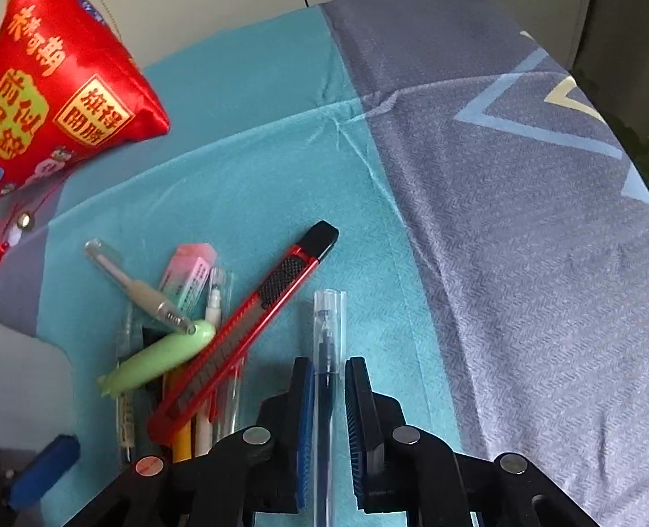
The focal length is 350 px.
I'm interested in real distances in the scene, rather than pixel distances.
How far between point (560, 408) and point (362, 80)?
0.21m

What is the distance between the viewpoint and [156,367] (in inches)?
5.32

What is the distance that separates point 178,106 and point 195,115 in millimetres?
28

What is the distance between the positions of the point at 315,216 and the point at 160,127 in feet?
0.48

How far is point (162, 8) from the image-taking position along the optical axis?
1.253ft

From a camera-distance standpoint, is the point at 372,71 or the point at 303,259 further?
the point at 372,71

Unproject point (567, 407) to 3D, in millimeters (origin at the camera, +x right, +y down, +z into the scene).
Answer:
(99, 57, 108)

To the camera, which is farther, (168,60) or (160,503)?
(168,60)

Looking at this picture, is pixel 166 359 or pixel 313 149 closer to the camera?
pixel 166 359

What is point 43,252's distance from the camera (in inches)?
8.39

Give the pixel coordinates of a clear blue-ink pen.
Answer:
[326, 400]

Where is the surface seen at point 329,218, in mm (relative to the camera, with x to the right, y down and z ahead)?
(2, -22, 167)

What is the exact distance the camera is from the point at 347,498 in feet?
0.38

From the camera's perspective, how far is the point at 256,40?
259 millimetres

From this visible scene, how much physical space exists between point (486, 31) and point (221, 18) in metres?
0.41

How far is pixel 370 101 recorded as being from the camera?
0.631 feet

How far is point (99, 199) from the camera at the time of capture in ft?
0.70

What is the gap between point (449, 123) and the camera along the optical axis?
0.17 metres
